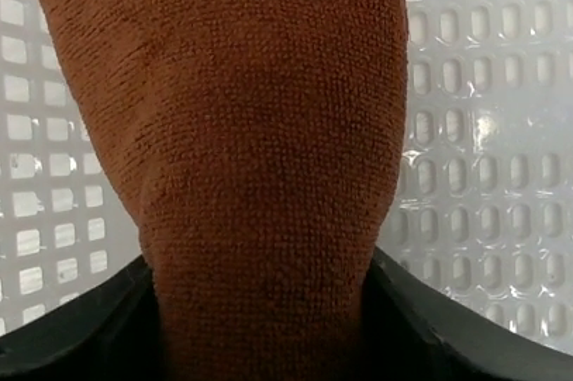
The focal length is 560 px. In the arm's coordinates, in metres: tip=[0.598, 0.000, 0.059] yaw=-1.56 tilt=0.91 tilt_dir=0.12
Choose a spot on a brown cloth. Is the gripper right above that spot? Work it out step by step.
Brown cloth: at (225, 6)
Going straight down, the gripper lands at: (265, 251)
Offset right in the picture ~ 0.000 m
Offset up in the picture ~ 0.050 m
Picture right, in the arm's axes = (cos(yaw), sin(yaw)) = (cos(-1.56), sin(-1.56)) = (0.011, -1.000)
Picture up, in the arm's axes = (-sin(yaw), cos(yaw)) = (1.000, 0.011)
Move = offset right * picture right + offset up * picture up = 0.000 * (0.011, -1.000) + 0.050 * (1.000, 0.011) = (0.050, 0.001) m
Goal = tip + move = (0.598, 0.000) + (0.050, 0.001) = (0.648, 0.001) m
Length of the move = sqrt(0.050**2 + 0.001**2) = 0.050 m
Lined up (within 0.02 m)? 0.050 >= 0.02, so no
